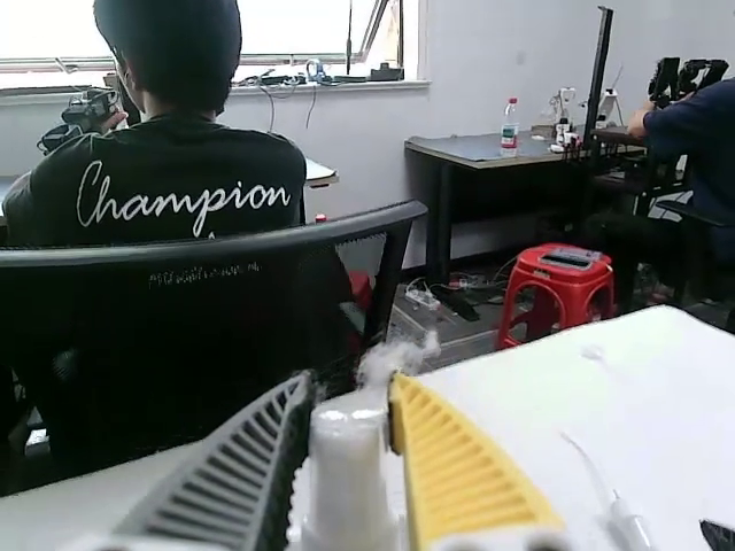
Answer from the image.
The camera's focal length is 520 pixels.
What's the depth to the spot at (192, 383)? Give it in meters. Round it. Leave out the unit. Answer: 0.60
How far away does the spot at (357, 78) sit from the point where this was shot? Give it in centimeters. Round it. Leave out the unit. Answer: 192
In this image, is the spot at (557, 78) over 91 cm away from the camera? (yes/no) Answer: yes
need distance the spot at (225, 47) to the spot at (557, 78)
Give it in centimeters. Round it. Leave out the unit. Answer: 194
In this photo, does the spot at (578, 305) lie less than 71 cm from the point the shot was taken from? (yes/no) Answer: no
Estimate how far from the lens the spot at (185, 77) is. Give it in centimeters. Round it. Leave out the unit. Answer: 65
